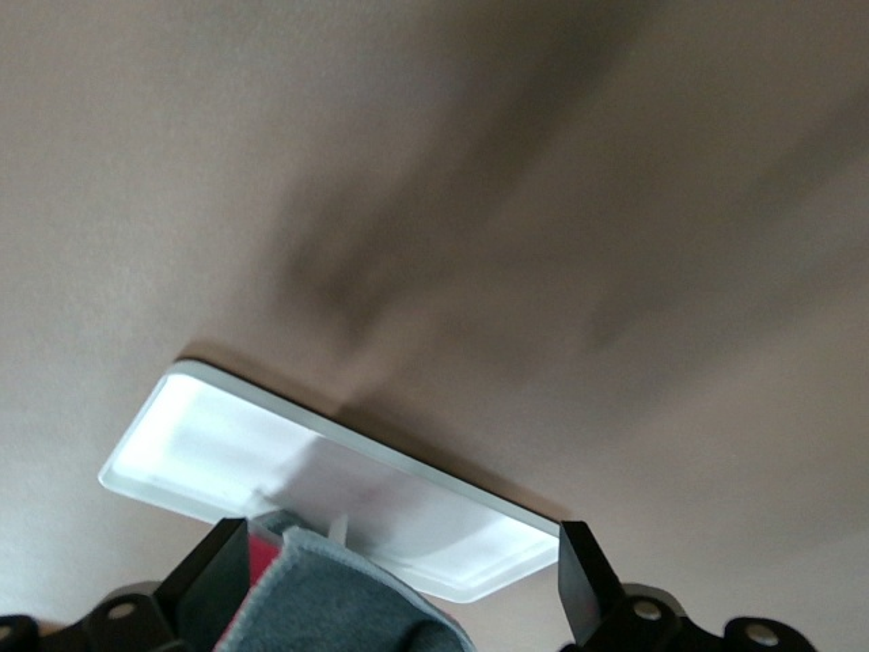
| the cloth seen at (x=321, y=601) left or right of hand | left |
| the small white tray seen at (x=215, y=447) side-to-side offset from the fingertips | 9.5 cm left |
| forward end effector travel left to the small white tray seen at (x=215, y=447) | 8.2 cm |
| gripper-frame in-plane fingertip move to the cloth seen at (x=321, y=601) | 3.2 cm left; 3.7 cm down |
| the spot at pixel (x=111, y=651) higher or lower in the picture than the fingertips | lower |
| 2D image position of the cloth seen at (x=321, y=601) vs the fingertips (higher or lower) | lower |
